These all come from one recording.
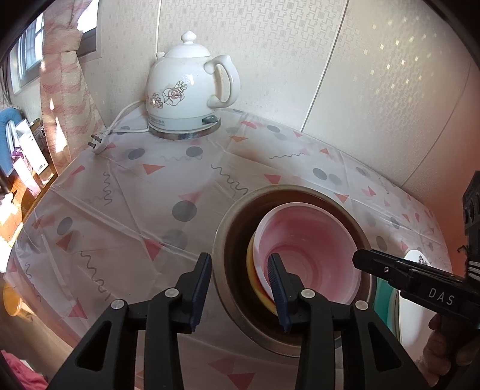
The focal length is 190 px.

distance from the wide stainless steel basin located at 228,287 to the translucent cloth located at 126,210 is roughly 0.17 m
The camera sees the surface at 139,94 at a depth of 0.39 m.
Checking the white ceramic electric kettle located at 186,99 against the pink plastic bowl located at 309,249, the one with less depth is the pink plastic bowl.
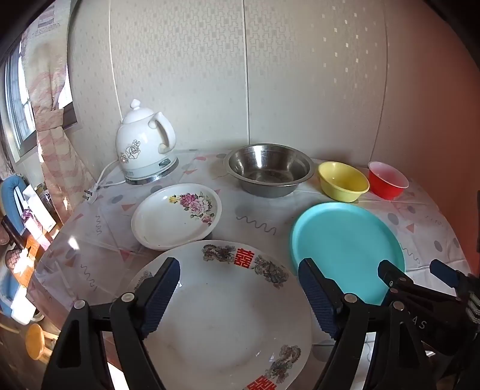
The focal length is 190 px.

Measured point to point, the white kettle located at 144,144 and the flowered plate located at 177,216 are 0.19 m apart.
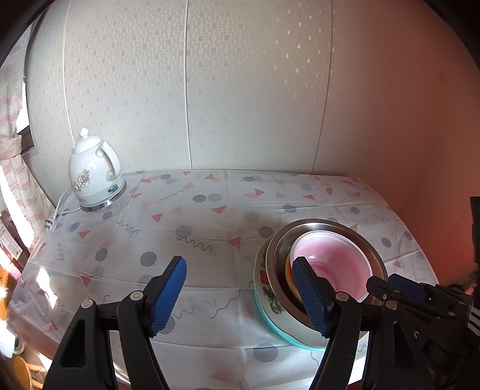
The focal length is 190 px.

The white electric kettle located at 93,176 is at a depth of 0.32 m.
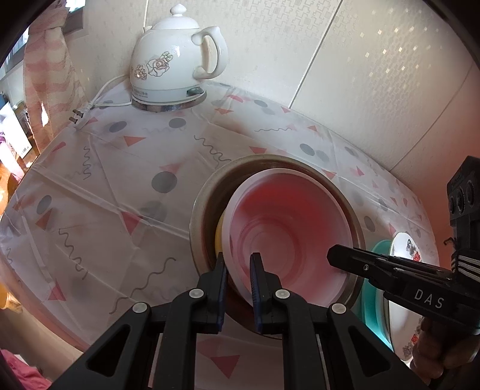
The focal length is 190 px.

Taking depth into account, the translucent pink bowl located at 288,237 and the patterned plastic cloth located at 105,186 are 0.22 m apart.
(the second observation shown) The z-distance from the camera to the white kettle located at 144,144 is 0.35 m.
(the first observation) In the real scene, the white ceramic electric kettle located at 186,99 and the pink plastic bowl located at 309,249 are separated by 0.28 m, point to point.
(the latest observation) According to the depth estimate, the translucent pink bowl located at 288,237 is 0.18 m from the camera.
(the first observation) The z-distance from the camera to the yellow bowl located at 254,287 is 0.13 m.
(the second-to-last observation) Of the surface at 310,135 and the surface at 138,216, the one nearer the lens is the surface at 138,216.
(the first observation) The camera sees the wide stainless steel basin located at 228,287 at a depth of 0.13 m.
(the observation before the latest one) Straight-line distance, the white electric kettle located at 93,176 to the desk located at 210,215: 0.29 m.
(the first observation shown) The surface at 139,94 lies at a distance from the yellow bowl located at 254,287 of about 0.55 m.
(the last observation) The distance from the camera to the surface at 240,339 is 0.14 m.
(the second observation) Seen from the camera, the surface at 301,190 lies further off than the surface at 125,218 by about 0.05 m.
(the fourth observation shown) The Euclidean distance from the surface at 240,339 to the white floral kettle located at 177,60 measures 0.36 m.
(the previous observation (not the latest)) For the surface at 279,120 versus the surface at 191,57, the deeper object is the surface at 279,120.
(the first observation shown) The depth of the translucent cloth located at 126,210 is 0.20 m.
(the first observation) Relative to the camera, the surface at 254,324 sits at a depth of 0.12 m.
